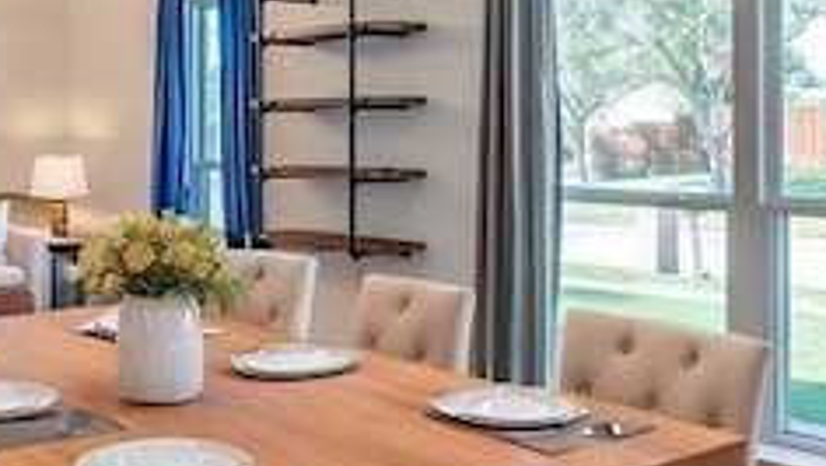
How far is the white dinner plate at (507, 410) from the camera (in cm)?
218.4
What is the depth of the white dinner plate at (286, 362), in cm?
261.5
